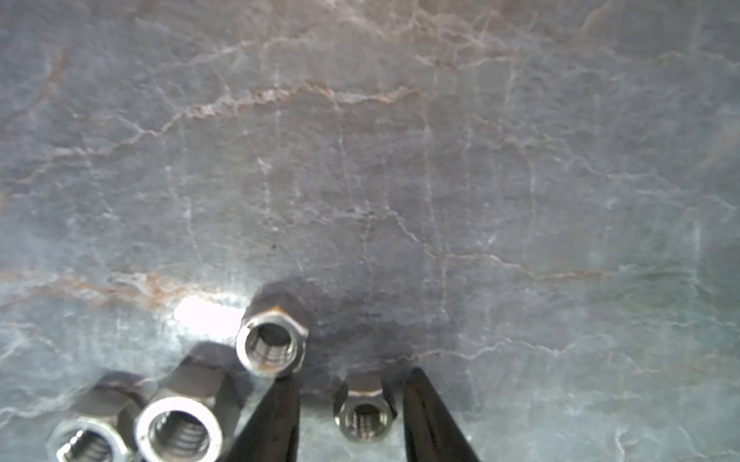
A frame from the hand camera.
How far would I have to move to get from point (455, 64) to point (182, 13) in a straight line? Give it in inches. Return JSON.
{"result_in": 2.6}
For this photo, is point (451, 296) or point (182, 13) closer to the camera? Return JSON.
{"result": "point (182, 13)"}
If I'm looking through this camera, how far away is point (143, 77)? Give it in inches. Return JSON.
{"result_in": 2.8}
How far does the camera sit from point (293, 128)? Give it in inches. Return JSON.
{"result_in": 3.1}
What's the depth of point (455, 64) in this frame? Give it in inches. Return JSON.
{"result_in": 3.1}
